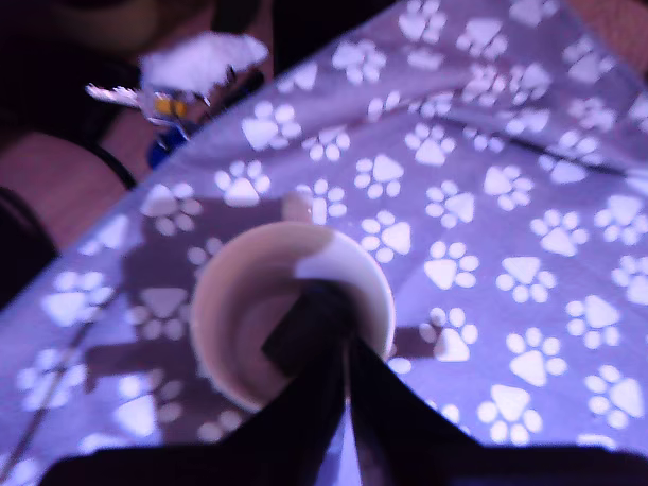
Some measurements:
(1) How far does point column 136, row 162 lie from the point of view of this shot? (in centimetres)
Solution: 30.7 centimetres
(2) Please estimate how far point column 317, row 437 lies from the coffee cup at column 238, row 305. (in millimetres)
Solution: 164 millimetres
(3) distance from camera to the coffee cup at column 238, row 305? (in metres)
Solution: 0.240 metres
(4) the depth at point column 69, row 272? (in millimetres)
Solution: 260 millimetres
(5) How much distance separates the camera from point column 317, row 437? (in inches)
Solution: 3.2 inches
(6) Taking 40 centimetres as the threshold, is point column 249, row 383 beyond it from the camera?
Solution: Nope
